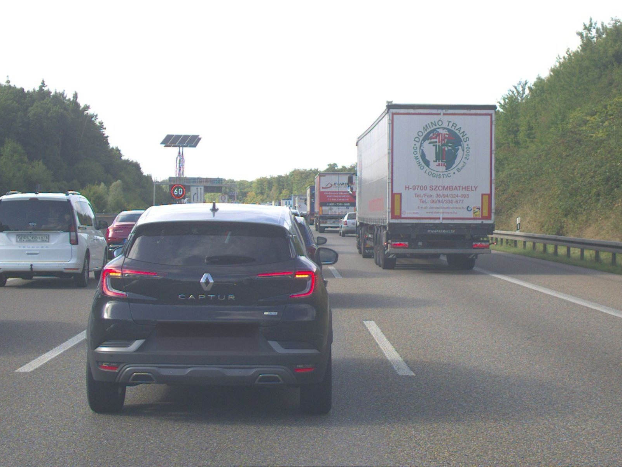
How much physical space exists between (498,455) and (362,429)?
4.05ft

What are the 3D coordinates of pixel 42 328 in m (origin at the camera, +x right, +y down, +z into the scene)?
(-3.37, 1.18, 16.69)

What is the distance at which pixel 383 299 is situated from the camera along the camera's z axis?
22.9 m

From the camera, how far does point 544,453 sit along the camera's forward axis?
333 inches

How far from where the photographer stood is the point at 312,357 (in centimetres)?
914

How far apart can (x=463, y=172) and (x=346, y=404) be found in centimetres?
2125

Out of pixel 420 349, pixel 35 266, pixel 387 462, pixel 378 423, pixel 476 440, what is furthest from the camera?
pixel 35 266

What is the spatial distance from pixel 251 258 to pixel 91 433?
160cm

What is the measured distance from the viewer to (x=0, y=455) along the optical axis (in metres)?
8.26

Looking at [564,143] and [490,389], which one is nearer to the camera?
[490,389]

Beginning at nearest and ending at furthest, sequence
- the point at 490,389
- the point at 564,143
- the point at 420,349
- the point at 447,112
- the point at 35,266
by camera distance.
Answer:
1. the point at 490,389
2. the point at 420,349
3. the point at 35,266
4. the point at 447,112
5. the point at 564,143

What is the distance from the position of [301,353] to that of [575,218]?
166 feet

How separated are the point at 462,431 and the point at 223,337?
1781 mm

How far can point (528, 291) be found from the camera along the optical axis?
25177mm

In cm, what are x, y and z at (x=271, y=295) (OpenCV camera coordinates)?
(-27, 42, 905)

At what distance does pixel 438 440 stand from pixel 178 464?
1.89 m

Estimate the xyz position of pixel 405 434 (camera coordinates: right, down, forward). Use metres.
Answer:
(0.65, 1.36, 9.12)

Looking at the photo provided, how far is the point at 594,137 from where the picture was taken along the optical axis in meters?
75.1

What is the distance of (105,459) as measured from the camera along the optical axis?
8.26 metres

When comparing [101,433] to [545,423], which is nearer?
[101,433]

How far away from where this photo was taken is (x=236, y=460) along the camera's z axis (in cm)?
816

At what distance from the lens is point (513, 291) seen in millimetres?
25287

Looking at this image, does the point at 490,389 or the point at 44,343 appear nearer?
the point at 490,389
